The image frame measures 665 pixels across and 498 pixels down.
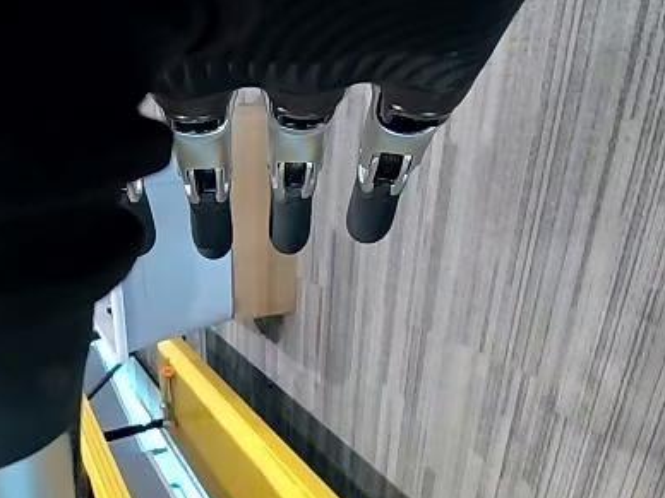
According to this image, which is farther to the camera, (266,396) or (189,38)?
(266,396)

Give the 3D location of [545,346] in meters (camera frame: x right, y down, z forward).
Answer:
(0.246, 0.116, 0.657)

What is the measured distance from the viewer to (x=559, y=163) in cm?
61.8

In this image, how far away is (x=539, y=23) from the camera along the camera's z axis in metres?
0.610

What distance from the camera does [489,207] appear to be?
0.688 m

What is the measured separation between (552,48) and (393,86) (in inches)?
22.17

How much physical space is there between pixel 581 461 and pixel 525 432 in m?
0.070

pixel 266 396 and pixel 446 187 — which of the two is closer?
pixel 446 187

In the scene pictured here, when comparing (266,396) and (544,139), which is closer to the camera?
(544,139)

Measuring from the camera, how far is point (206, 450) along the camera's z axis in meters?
1.141

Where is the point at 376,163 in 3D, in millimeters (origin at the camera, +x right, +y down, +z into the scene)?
(11, -23, 156)

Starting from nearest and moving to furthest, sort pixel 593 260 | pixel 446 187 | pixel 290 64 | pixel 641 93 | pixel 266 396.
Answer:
pixel 290 64 < pixel 641 93 < pixel 593 260 < pixel 446 187 < pixel 266 396

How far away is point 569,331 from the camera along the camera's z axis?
635mm

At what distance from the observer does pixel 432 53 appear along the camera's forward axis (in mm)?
86

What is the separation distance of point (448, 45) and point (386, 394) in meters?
0.856

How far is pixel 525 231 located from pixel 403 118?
0.561 metres

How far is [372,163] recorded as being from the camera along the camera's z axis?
6.17 inches

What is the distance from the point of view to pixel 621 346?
59.7cm

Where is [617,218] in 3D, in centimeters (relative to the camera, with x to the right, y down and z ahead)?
(27.8, -2.7, 58.4)

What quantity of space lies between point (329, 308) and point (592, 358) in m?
0.458

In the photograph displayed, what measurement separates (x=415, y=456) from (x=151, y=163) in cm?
87.4

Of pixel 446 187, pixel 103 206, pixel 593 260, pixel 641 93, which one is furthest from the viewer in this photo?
pixel 446 187

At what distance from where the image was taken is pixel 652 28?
536mm
